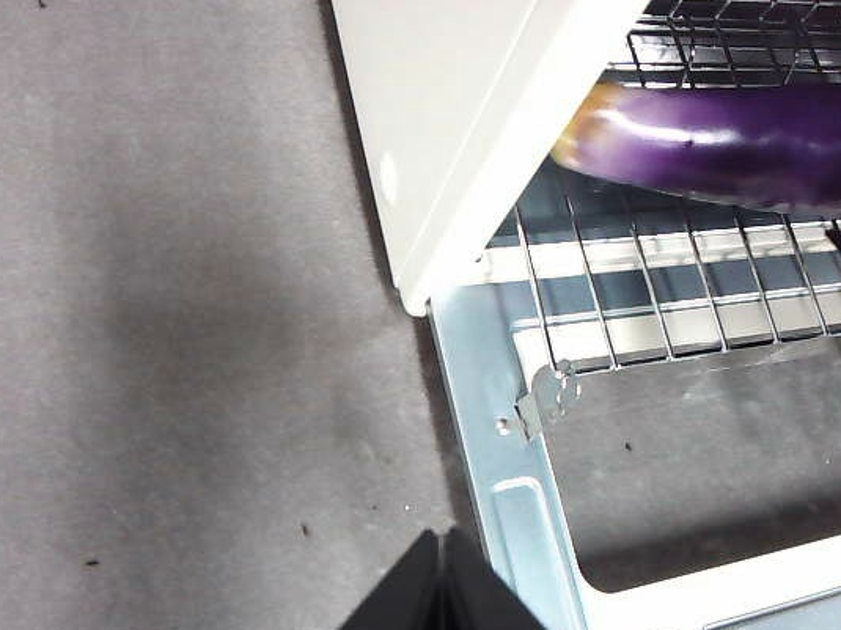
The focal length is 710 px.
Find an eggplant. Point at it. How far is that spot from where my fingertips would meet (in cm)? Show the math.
Where the fingertips would meet: at (448, 548), depth: about 12.3 cm
Eggplant: at (833, 151), depth: about 26.4 cm
Forward = object depth - fingertip depth = 26.4 - 12.3 = 14.1 cm
Right of the fingertips: about 14.3 cm
Down from the fingertips: about -11.3 cm
Total distance = sqrt(forward^2 + right^2 + down^2) = sqrt(14.1^2 + 14.3^2 + (-11.3)^2) = 23.0 cm
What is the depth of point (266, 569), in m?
0.27
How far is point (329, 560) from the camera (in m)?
0.28
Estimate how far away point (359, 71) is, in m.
0.30
